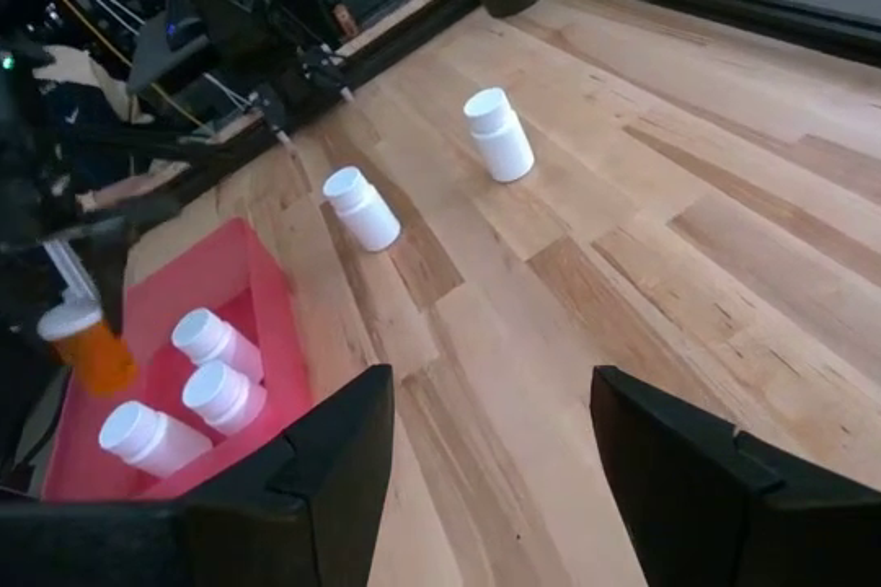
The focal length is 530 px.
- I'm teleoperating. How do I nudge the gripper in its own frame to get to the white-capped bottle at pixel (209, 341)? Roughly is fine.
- 19 centimetres to the left, 12 centimetres down, 26 centimetres forward
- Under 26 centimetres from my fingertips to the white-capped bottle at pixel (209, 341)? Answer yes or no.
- no
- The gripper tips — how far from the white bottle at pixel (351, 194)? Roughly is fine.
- 36 centimetres
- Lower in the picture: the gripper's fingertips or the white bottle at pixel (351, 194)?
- the gripper's fingertips
